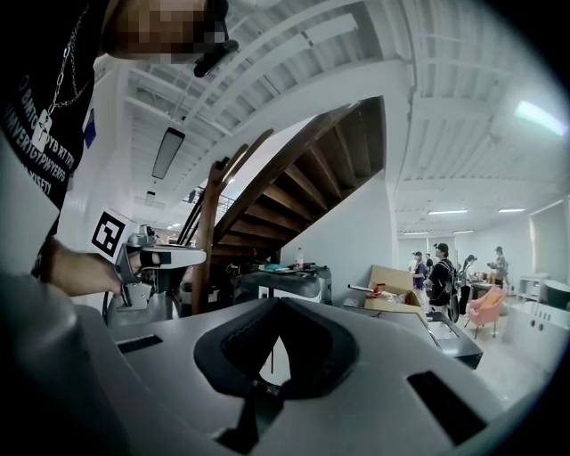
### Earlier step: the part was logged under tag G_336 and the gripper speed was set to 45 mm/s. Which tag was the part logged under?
The part was logged under tag G_336.

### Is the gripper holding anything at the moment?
No, there is nothing visible between the gripper's dark jaws.

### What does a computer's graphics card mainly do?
It mainly produces the images that are shown on the screen.

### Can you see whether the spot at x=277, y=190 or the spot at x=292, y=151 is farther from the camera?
spot at x=277, y=190

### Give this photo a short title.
Workshop with a wooden staircase

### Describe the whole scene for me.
This is a wide fisheye view of a bright indoor workspace with white walls and a white ceiling. A wooden staircase rises through the middle, with an open cardboard box in front of it and a pink chair off to the right. Someone in a dark shirt with printed text stands close by on the left, and other people are in the background.

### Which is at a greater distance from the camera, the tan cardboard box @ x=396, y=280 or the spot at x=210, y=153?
spot at x=210, y=153

